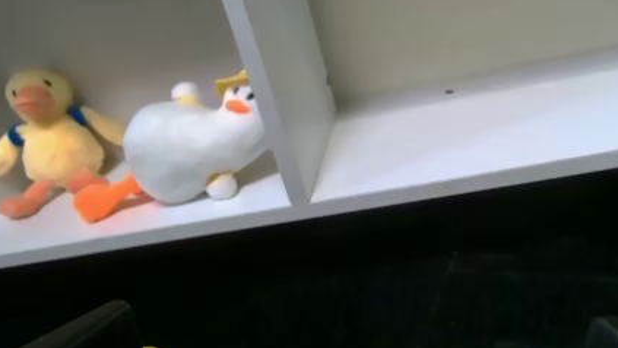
Compared with the fingertips, the duck near (53, 141) sits off to the side by 11.1 inches to the left.
The approach-axis offset between the TCP and the duck near (53, 141) is 11.9 inches.
